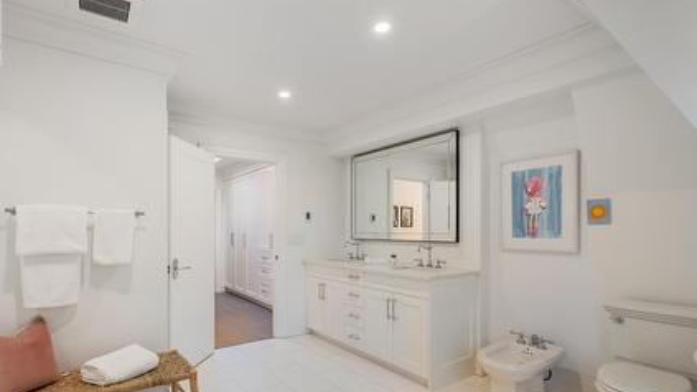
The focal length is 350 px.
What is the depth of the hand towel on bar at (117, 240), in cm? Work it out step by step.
Edges: (114, 209), (114, 265)
Physical size ≈ 35.5 cm
Apparent size = 265 - 209 = 56 px
Distance = focal length · physical size / apparent size = 350 · 35.5 / 56 = 221.9 cm
